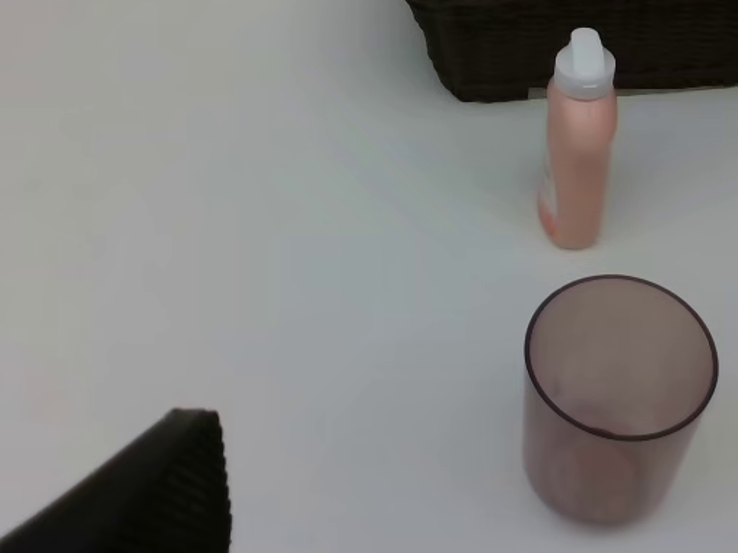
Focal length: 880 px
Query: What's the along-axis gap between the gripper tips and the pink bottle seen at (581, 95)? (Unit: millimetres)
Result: The pink bottle seen at (581, 95): 294 mm.
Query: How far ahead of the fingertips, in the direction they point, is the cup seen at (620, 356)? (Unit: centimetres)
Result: Approx. 21.5 cm.
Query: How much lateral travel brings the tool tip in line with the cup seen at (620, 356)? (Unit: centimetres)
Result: 5.9 cm to the right, approximately.
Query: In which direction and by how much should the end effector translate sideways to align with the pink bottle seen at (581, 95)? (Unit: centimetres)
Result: That's 4.7 cm to the right.
